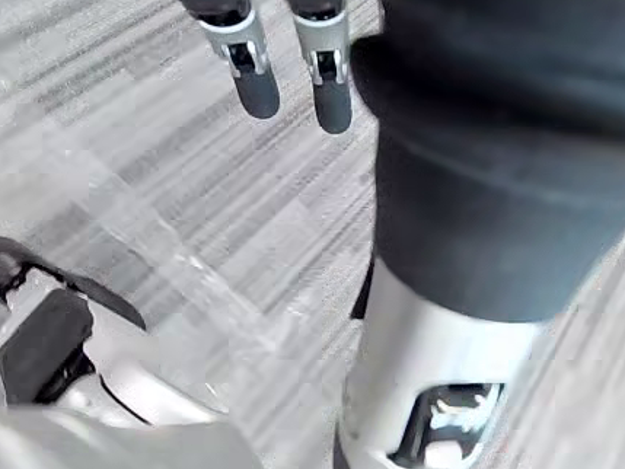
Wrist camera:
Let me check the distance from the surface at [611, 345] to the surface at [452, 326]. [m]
0.904

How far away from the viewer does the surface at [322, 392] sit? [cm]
63.5

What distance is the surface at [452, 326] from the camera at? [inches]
5.8

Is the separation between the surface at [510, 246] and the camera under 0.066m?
No.

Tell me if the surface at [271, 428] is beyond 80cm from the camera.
No.

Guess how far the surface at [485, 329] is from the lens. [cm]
14.4

